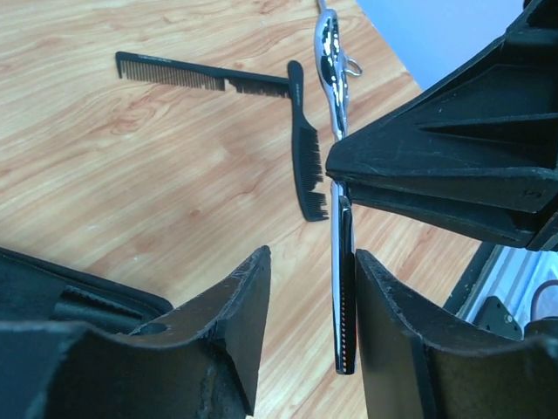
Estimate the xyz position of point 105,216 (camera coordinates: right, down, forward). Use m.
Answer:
(-0.138, 0.005, 0.317)

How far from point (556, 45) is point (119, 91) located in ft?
1.116

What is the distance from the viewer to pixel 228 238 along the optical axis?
0.355 m

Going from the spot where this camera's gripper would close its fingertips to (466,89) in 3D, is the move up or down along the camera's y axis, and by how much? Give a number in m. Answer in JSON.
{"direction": "up", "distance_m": 0.064}

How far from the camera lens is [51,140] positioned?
31.9 cm

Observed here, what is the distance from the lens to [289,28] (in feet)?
1.580

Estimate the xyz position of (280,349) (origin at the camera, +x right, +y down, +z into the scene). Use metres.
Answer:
(0.002, 0.126, 0.340)

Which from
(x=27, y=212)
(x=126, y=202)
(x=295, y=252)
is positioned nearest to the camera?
(x=27, y=212)

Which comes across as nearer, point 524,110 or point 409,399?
point 409,399

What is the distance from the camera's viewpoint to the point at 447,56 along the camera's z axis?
53.9 cm

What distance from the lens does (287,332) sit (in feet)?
1.141

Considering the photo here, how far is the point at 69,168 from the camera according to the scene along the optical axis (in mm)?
318

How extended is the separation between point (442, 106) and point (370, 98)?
1.281 feet

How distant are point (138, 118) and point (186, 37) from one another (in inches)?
4.56

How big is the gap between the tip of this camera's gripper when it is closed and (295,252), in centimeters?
23.2

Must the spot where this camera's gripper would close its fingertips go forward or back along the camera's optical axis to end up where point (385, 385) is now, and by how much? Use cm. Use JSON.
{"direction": "back", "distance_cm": 6.3}

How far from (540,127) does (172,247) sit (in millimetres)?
285

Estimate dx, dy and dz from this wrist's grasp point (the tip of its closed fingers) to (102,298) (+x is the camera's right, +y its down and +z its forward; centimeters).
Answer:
(-13.6, 4.4, 12.6)

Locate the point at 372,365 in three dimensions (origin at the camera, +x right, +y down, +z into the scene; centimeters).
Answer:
(2.6, 4.3, 10.2)

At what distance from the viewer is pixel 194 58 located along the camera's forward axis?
0.404 metres

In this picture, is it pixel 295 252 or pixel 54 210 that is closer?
pixel 54 210

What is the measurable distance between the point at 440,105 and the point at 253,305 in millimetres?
99

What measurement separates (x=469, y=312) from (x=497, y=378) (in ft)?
1.570

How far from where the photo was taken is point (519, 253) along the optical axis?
1.760ft

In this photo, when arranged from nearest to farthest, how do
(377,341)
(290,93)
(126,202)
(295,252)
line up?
1. (377,341)
2. (126,202)
3. (295,252)
4. (290,93)

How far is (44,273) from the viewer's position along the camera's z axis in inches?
10.49

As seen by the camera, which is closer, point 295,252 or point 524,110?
point 524,110
